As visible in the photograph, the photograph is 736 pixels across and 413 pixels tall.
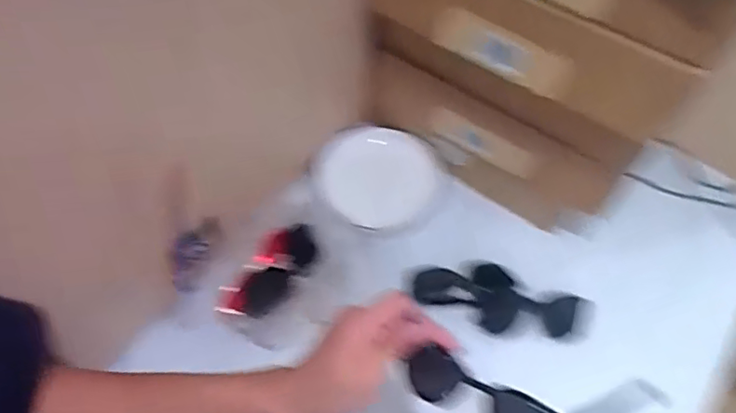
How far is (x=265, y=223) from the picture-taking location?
716 mm

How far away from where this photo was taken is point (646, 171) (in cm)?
84.8

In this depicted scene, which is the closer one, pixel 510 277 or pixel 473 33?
pixel 473 33

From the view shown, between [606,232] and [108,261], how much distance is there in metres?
0.648

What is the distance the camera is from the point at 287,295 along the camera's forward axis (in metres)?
0.688

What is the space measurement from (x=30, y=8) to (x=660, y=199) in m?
0.784

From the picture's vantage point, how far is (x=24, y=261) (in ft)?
2.256

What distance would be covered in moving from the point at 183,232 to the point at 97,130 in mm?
172

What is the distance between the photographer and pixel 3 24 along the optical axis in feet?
1.507

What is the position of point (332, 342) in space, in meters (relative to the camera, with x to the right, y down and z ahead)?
(-0.028, 0.106, 0.450)

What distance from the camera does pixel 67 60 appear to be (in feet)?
1.665

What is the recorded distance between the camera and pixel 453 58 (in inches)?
25.74

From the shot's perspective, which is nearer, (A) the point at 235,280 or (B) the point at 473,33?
(B) the point at 473,33

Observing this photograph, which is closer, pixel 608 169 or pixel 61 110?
pixel 61 110

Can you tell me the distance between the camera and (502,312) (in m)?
0.731

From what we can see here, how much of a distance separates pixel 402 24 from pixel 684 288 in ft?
1.614

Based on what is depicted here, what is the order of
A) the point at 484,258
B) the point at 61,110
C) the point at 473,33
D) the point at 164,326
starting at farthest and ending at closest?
the point at 484,258 → the point at 164,326 → the point at 473,33 → the point at 61,110

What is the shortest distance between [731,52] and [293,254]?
1.857 feet

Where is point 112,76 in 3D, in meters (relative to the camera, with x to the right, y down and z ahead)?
(-0.233, -0.118, 0.531)

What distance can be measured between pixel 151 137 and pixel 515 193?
45.6 centimetres

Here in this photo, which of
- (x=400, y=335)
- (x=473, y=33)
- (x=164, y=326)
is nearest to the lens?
(x=400, y=335)

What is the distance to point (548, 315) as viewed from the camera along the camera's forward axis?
72.7 cm

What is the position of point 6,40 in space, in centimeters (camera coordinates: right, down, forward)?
(-29.4, -13.6, 47.5)
